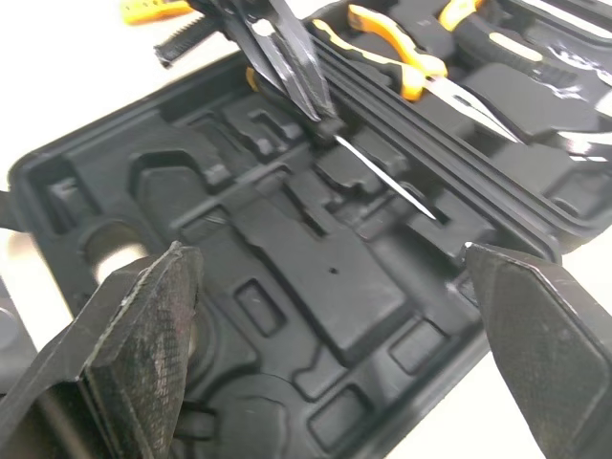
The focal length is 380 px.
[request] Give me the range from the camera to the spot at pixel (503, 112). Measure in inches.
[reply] 8.6 in
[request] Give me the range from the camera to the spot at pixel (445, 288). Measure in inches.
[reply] 6.8 in
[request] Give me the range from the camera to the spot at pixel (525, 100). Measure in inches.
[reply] 8.8 in
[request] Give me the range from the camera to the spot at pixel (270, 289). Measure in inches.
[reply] 7.0 in
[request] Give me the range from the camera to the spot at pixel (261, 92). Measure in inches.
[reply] 9.4 in
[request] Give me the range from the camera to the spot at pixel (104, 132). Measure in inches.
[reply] 8.6 in
